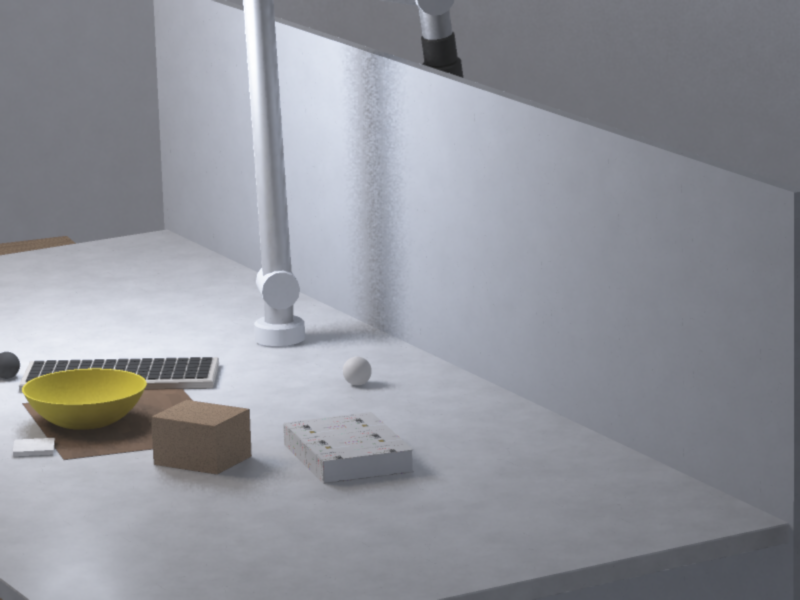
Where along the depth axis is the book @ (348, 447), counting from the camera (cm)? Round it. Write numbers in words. four hundred ninety centimetres
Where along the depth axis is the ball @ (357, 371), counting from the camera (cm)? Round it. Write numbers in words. five hundred twenty-nine centimetres
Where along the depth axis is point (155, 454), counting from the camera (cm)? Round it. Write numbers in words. four hundred ninety-six centimetres
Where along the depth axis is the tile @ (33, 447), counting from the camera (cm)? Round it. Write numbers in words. five hundred three centimetres
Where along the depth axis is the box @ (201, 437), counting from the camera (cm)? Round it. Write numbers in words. four hundred ninety-one centimetres
